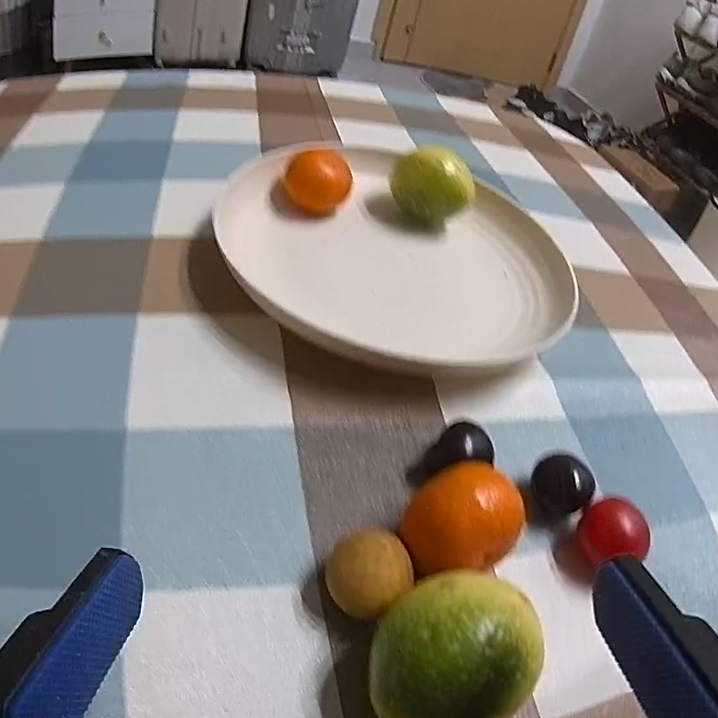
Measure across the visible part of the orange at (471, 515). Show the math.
True span ~ 4.1 cm
Edge pixels: (407, 549), (519, 491)
Span in the image = sqrt((519 - 407)**2 + (549 - 491)**2) = 126 px
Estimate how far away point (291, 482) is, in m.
0.196
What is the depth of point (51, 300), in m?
0.225
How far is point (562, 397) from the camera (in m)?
0.259
